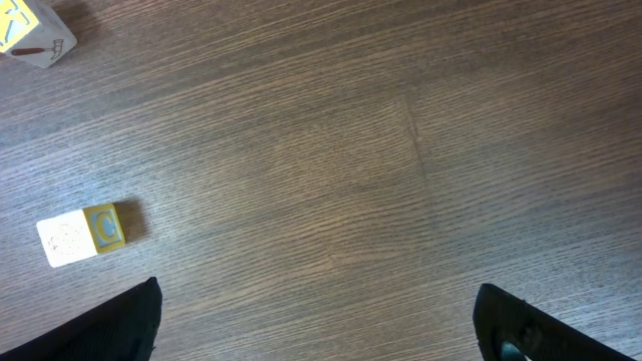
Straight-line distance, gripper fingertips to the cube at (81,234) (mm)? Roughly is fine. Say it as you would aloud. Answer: one hundred seventy-three millimetres
